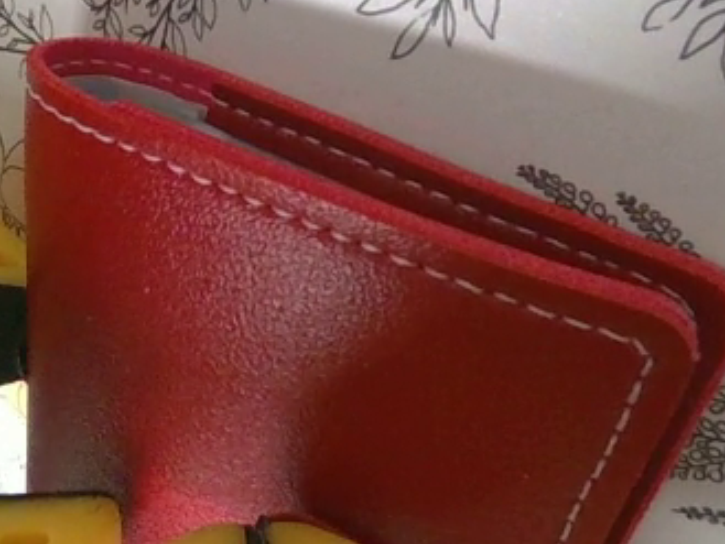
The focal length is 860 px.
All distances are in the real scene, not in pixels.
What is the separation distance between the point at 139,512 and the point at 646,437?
6.1 cm

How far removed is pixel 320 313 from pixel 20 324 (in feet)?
0.187

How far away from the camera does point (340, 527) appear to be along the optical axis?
9.3 cm

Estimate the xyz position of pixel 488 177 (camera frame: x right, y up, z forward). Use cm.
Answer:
(1.2, 1.0, 8.8)

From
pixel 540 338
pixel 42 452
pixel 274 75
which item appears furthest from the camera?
pixel 42 452

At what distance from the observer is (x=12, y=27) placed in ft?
0.359

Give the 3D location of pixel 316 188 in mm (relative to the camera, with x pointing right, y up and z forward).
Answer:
(-4, 7, 77)

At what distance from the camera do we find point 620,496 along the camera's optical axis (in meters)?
0.080

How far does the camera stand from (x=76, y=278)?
0.094 meters

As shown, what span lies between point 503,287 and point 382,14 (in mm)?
31

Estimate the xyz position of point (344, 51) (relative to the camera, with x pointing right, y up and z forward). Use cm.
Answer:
(-0.2, 2.3, 9.0)

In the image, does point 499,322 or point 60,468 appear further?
point 60,468

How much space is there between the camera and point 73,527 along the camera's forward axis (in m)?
0.096

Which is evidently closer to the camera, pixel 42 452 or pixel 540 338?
pixel 540 338

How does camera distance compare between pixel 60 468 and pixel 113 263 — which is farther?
pixel 60 468

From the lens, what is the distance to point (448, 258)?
0.242 feet

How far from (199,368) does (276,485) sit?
1.5 cm

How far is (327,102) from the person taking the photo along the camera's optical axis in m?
0.093

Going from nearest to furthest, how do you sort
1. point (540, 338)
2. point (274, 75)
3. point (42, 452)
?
point (540, 338), point (274, 75), point (42, 452)

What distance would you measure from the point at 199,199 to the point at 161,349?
20mm

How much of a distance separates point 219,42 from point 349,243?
0.034m

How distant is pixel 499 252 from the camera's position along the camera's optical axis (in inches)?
2.90

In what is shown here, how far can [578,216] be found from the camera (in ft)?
0.274
